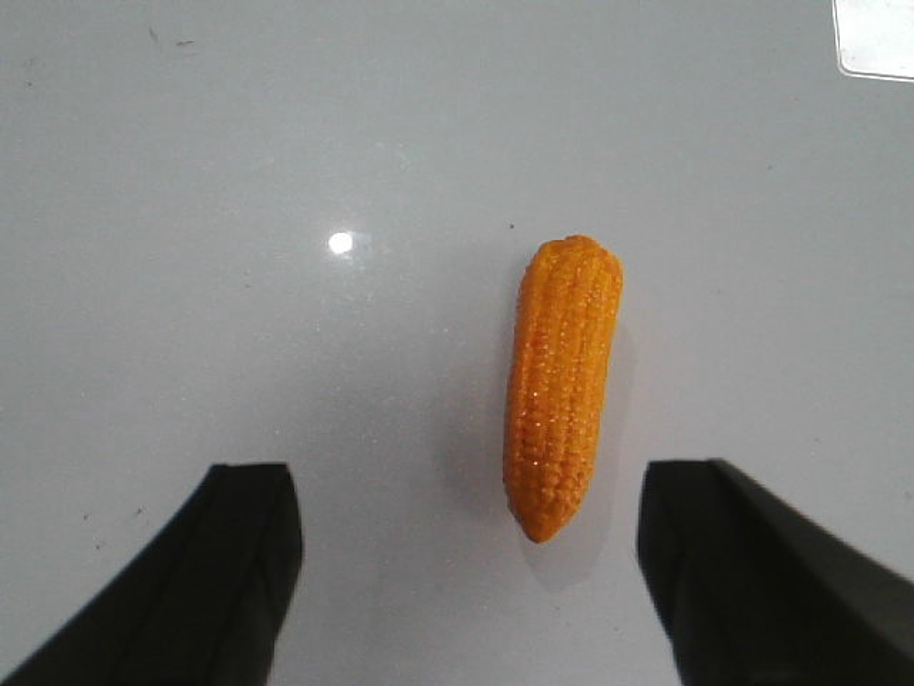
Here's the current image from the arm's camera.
Actual length of the corn @ 573,279, please. In centimetres, please. Just the number. 13.5
Would you mind estimating how wide the corn @ 573,279 is (centimetres)? Just the number. 4.0
Let me know the depth of the corn @ 573,279. In centimetres, please. Just the number. 31.1
